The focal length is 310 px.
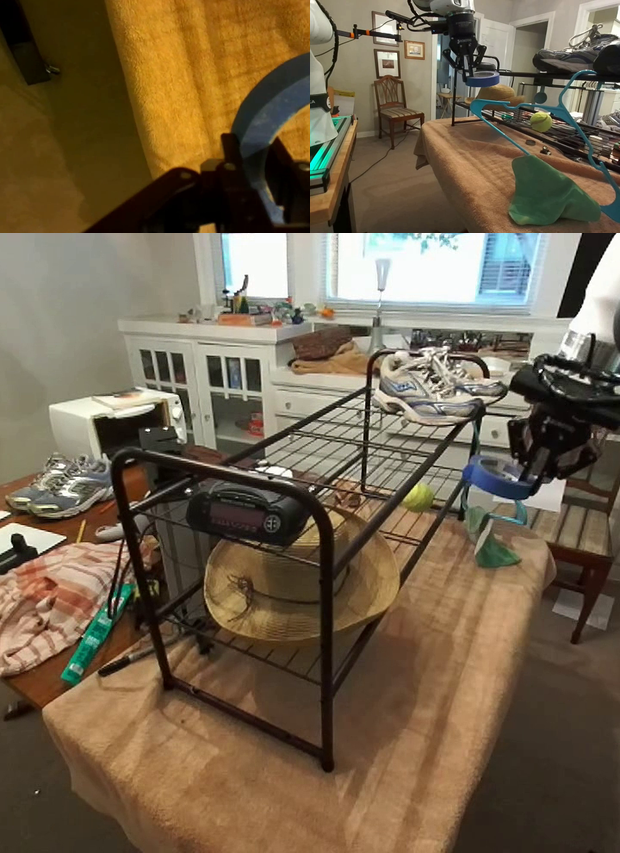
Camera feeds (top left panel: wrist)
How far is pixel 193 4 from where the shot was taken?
1.323 feet

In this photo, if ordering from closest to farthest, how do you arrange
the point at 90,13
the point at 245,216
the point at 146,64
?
the point at 245,216 < the point at 146,64 < the point at 90,13

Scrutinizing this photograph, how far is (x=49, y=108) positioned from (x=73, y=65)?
0.195 m

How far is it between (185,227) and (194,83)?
0.335 m

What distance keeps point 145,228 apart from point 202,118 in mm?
375

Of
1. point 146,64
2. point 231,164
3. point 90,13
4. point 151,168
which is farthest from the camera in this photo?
point 90,13

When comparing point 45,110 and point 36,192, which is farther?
point 36,192

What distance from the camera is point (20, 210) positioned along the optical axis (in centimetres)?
139.0

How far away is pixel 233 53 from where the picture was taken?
429 millimetres

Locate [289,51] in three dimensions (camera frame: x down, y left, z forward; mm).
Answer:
(-95, -195, 434)

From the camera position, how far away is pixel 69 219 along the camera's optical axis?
143.7 centimetres

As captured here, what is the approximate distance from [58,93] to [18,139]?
0.792 feet

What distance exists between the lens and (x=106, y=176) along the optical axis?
1.372 meters

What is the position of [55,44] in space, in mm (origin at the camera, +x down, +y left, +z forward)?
(-250, 344, 1143)

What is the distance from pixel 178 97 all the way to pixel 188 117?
0.035 m

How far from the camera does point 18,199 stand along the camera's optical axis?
136.5 cm

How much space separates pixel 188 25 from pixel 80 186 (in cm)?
111.2

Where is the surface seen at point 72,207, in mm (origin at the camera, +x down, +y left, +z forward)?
(399, 359, 1413)

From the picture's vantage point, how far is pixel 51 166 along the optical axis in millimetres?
1326

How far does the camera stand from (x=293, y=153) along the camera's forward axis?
0.495 m

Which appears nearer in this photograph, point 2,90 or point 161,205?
point 161,205

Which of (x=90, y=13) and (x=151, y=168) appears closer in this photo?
(x=151, y=168)

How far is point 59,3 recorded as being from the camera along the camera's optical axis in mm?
1099
